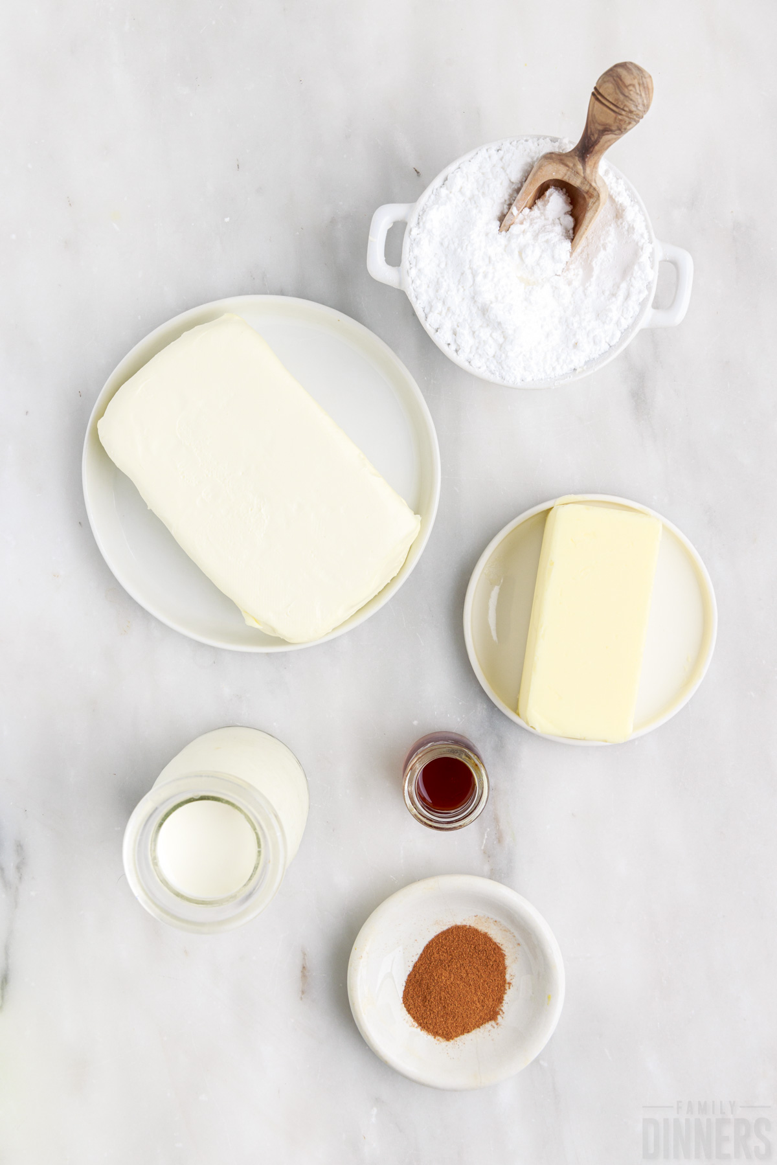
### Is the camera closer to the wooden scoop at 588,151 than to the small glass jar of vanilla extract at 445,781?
Yep

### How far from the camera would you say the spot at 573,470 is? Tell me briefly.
Close to 39.1 cm.

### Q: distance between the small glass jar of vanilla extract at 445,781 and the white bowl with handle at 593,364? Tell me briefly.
About 17.2 cm, straight-line.

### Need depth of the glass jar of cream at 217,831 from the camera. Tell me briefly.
It's about 34.2 cm away.

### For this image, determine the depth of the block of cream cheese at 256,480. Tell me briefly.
Roughly 33.4 cm.

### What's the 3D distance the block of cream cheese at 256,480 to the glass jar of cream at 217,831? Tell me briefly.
I'd say 12.9 cm.

